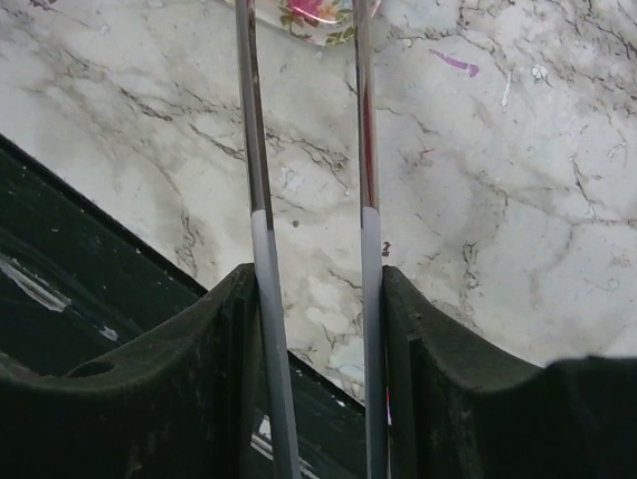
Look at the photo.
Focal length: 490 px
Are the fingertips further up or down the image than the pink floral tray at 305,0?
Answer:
Down
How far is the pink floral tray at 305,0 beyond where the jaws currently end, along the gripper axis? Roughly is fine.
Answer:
Approx. 15 centimetres
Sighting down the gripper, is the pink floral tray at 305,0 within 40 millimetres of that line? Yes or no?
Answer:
Yes
